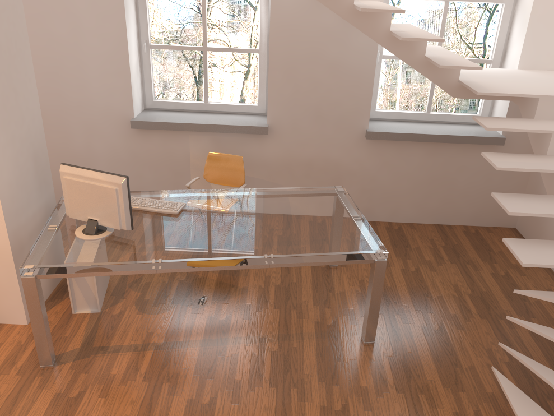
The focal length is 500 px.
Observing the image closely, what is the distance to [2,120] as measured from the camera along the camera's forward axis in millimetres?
3132

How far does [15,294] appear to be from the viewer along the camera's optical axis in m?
3.46

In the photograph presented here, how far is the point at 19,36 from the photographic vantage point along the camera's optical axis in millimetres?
3278

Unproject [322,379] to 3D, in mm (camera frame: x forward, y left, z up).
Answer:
(3199, -292, -1101)

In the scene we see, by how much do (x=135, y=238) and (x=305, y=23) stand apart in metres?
2.50

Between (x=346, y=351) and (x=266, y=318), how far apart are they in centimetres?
65

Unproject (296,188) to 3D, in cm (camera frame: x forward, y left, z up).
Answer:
(409, -16, 16)

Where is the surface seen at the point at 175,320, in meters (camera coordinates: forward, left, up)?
(3.67, 0.75, -0.83)

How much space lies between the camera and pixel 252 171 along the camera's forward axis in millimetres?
5078

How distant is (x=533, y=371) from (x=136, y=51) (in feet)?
13.9

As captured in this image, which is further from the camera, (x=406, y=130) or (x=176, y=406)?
(x=406, y=130)

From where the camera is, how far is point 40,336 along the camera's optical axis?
3.10 metres

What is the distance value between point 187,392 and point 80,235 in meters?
1.21

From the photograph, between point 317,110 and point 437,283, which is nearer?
point 437,283

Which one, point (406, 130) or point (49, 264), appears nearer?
point (49, 264)

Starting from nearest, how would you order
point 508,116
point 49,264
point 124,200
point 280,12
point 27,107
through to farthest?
point 49,264
point 124,200
point 27,107
point 280,12
point 508,116

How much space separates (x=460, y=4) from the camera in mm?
6270

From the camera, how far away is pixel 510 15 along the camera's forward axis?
4.68 metres

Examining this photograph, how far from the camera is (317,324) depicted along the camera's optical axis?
370 centimetres

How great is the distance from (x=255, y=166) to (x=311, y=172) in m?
0.57

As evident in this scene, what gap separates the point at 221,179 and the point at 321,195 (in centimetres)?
108

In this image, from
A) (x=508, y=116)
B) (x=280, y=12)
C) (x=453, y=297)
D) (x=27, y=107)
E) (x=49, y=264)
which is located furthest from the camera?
(x=508, y=116)

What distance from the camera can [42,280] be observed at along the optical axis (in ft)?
12.3
